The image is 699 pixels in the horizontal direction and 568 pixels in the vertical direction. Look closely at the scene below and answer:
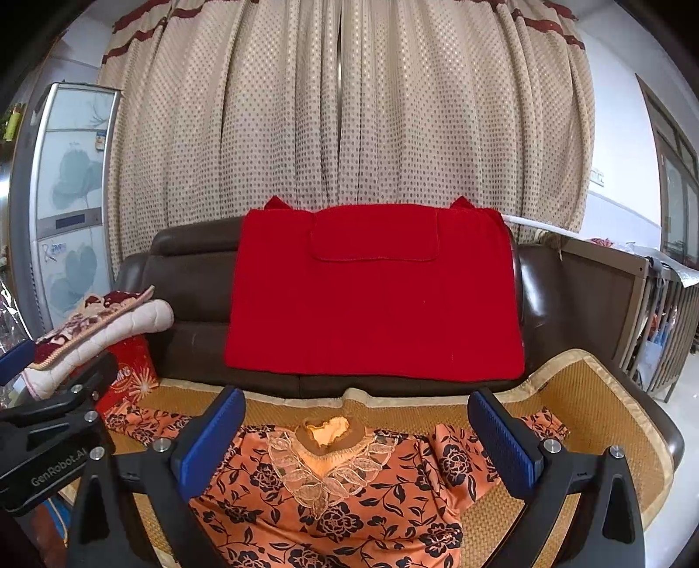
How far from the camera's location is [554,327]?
2.181 ft

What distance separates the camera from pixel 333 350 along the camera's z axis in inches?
27.60

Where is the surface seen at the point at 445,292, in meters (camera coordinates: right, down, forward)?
(0.251, -0.035, 0.696)

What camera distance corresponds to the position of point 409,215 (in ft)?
2.43

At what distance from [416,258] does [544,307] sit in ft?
1.51

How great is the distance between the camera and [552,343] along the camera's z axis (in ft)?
2.11

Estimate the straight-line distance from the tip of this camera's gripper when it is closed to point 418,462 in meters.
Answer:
0.39

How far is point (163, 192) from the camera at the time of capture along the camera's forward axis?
3.043 ft

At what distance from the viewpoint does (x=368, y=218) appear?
0.75 metres

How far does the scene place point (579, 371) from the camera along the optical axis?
1.679 ft

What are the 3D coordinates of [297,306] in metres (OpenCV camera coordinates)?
(-0.152, 0.005, 0.732)

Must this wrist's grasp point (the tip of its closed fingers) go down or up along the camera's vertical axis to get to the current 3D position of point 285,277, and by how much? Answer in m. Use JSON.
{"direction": "up", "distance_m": 0.115}

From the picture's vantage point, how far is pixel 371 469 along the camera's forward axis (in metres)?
0.40

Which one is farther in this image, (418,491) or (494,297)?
(494,297)

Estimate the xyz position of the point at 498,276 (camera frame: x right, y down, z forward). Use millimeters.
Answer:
(427, -84, 704)

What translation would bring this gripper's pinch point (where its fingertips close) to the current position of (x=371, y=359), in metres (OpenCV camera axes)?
(0.049, 0.104, 0.553)

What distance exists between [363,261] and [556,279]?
0.67 meters

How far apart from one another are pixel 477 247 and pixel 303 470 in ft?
2.34

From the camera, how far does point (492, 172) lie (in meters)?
0.87

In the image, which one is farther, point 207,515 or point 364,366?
point 364,366

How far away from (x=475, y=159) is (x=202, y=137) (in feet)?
3.68

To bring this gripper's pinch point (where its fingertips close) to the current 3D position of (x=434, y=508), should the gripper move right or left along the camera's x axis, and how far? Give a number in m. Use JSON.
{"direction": "right", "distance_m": 0.126}

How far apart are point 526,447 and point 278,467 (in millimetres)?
435

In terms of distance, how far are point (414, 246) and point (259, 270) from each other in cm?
45.0

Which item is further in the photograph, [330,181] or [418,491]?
[330,181]
